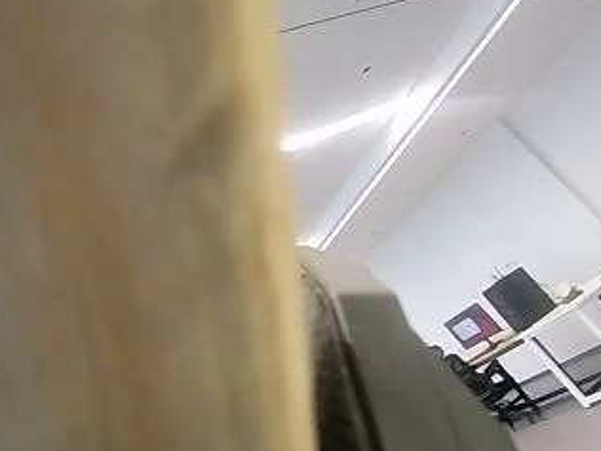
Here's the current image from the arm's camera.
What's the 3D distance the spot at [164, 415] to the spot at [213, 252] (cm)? 1.6
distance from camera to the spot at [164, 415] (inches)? 2.0
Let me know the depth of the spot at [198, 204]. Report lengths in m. 0.047
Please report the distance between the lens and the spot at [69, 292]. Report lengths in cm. 4.5
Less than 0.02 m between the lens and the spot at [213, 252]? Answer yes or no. No.
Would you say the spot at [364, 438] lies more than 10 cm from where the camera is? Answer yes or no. No.
